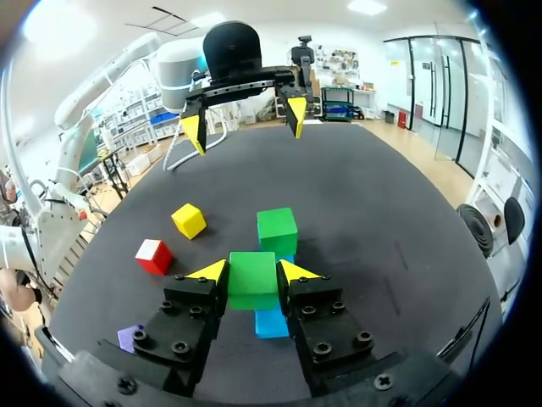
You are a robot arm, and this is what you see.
How far are the blue cube @ (271,322) and the surface at (156,275) from each other, in millimeters? around 148 millimetres
Camera distance of the blue cube @ (271,322), in millimeters? around 102 millimetres
How far is the surface at (282,122) from the surface at (301,334), in millimeters? around 3761 millimetres
Which is nearest the camera out of the surface at (301,334) and the surface at (156,275)? the surface at (301,334)
Estimate depth: the surface at (282,122). Give it in millimeters. around 3432 millimetres
depth from camera for the surface at (281,82)
Give it in millimeters. around 177 millimetres
Which is farther away in this picture, the surface at (157,75) or the surface at (218,73)? the surface at (157,75)
